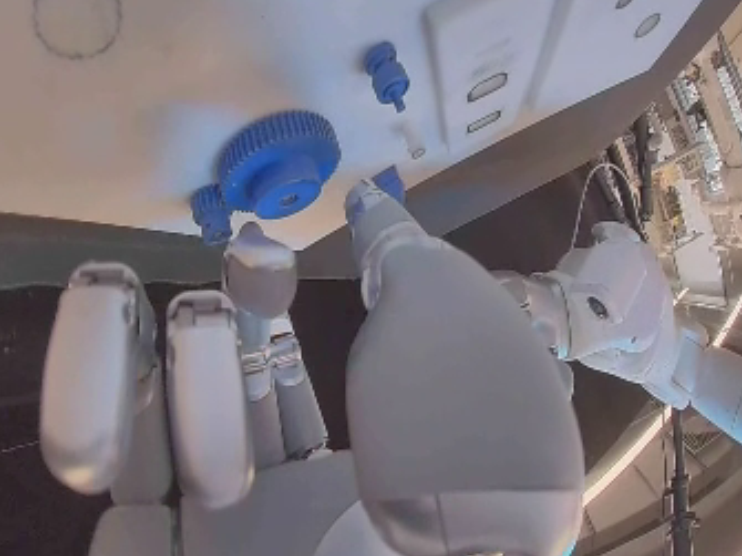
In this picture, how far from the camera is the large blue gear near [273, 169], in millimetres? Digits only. 125
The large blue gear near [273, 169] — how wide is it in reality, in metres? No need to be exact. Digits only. 0.06
